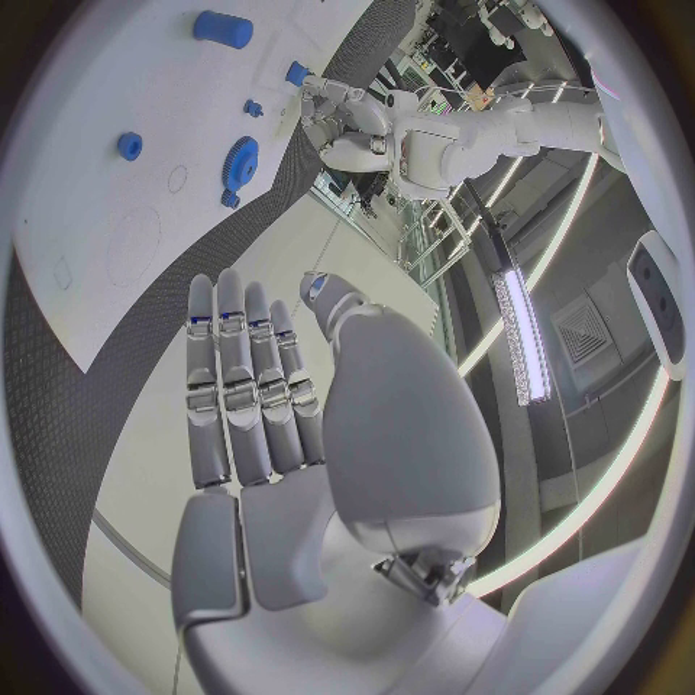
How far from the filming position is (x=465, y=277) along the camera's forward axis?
2.377 m

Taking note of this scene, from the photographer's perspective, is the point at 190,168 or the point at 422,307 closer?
the point at 190,168

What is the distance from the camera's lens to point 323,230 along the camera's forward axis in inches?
39.86

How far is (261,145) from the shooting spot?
21.3 cm

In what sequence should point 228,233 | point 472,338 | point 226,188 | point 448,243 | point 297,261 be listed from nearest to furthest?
point 226,188
point 228,233
point 297,261
point 472,338
point 448,243

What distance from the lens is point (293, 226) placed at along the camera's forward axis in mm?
930

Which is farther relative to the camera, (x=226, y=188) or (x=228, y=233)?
(x=228, y=233)

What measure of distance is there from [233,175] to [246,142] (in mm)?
37

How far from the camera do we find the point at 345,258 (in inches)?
41.83

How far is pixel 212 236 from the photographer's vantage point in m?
0.246

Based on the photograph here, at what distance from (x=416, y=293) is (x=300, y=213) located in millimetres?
850

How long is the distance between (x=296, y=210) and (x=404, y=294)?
2.577ft

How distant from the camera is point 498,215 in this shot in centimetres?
224.2

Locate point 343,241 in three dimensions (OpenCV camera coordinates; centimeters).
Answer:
(2.1, -48.7, 106.2)

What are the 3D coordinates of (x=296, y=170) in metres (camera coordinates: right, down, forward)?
(-0.114, -0.366, 0.419)

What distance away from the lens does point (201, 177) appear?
150 millimetres

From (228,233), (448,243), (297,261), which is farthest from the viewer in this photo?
(448,243)

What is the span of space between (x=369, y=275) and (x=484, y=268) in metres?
2.024

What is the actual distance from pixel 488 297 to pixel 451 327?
23.35 inches

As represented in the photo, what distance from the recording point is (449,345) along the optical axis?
2044 mm

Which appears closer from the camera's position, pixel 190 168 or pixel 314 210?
pixel 190 168

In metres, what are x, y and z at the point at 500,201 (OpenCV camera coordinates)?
(2.624, -1.902, 2.213)

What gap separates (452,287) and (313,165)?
2495mm
